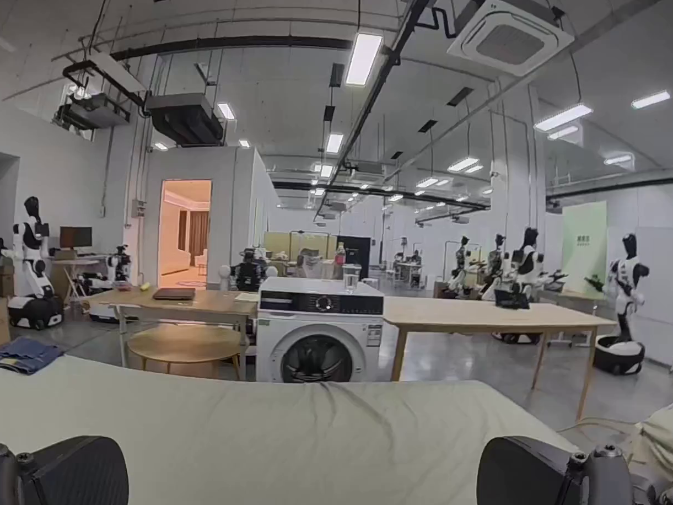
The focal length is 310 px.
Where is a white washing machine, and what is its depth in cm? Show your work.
Position in the image: (318, 329)
Edge pixels: (256, 328), (381, 334)
Size in the image = √((381 - 256)² + (334 - 328)²) = 125 px
Real size ≈ 57.8 cm
Depth = focal length × real size / size in the image = 310 × 57.8 / 125 = 143.3 cm
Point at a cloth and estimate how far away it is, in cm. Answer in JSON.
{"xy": [31, 361], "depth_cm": 82.2}
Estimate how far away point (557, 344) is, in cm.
333.5
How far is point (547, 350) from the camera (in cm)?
314.5
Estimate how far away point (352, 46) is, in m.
2.883
